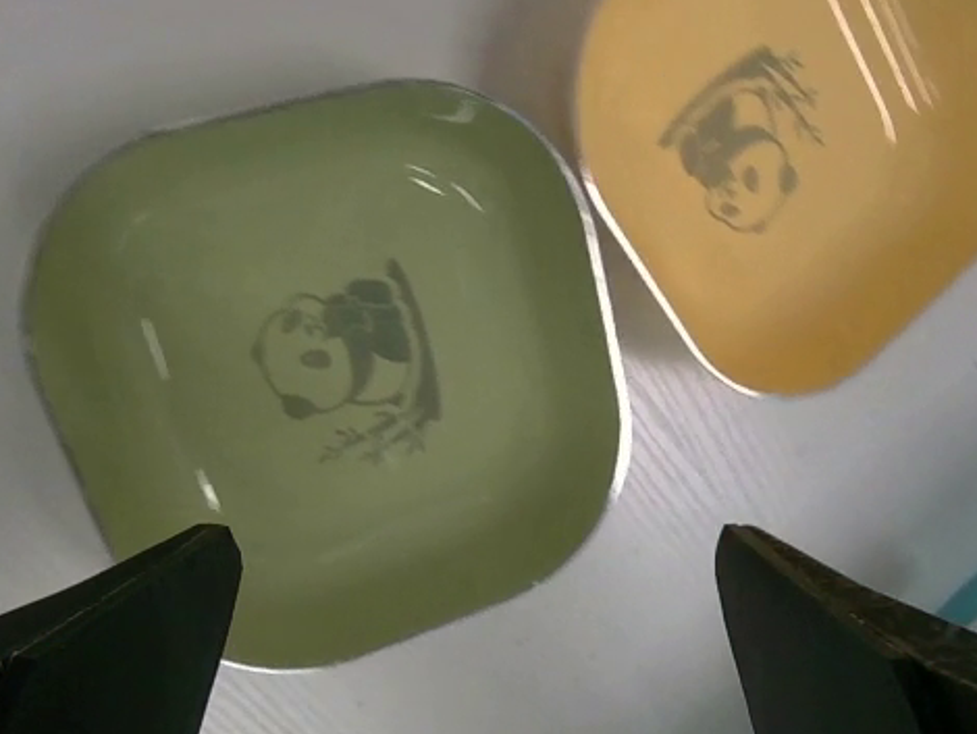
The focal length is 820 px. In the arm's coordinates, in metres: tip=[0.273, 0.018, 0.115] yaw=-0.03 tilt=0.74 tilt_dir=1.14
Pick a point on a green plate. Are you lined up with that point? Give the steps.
Green plate: pixel (321, 333)
Where the gripper would land if lowered straight down: (369, 436)
Error right in the image: about -0.013 m
Error up in the image: about 0.032 m
Image right, in the arm's axes = (cos(yaw), sin(yaw)) = (cos(-0.03), sin(-0.03)) = (1.000, -0.030)
Image up, in the arm's axes = (-sin(yaw), cos(yaw)) = (0.030, 1.000)
Move = error right * image right + error up * image up = -0.013 * (1.000, -0.030) + 0.032 * (0.030, 1.000) = (-0.012, 0.032) m
Goal = tip + move = (0.273, 0.018) + (-0.012, 0.032) = (0.261, 0.050) m
Length of the move = sqrt((-0.012)^2 + 0.032^2) = 0.034 m
Lined up (within 0.02 m)? 0.034 >= 0.02, so no
